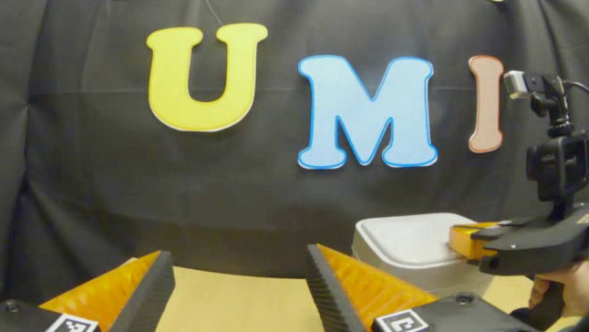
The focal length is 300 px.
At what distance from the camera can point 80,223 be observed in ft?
2.533

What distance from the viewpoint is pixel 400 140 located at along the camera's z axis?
71.4cm

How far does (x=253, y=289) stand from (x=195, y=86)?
2.227 feet

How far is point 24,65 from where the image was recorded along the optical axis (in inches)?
24.41

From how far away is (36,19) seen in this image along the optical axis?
61.3cm

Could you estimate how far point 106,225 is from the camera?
780mm

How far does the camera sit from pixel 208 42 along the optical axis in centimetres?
71.8

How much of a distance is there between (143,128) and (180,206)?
0.917ft

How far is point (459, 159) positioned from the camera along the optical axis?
684 millimetres

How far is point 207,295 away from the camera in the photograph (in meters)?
0.707

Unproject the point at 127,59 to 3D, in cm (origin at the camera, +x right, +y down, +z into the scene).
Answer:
(-49.3, -35.4, 70.8)

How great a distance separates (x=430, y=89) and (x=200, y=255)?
0.830 metres

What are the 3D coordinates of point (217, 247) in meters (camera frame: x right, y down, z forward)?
(-0.214, 0.279, 0.808)

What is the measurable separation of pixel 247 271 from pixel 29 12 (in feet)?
4.180

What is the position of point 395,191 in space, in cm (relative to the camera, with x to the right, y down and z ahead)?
(26.5, 8.2, 73.2)

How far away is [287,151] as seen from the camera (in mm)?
774

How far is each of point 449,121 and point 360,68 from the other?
281 mm

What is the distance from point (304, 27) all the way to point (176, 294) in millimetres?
902
